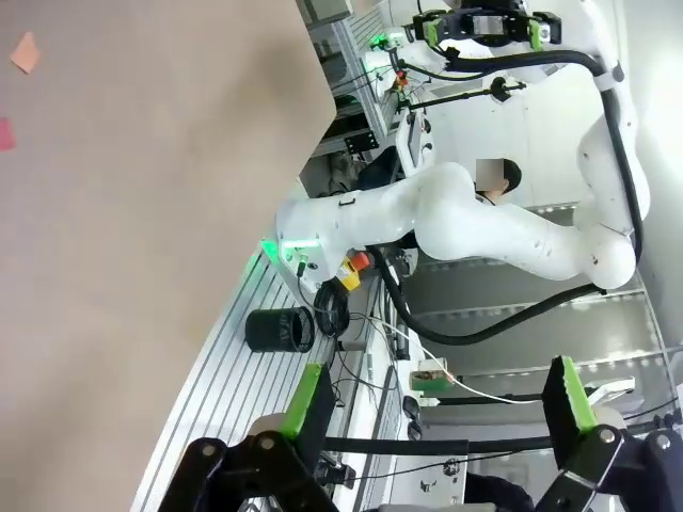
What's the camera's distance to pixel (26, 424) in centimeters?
20.6 cm.
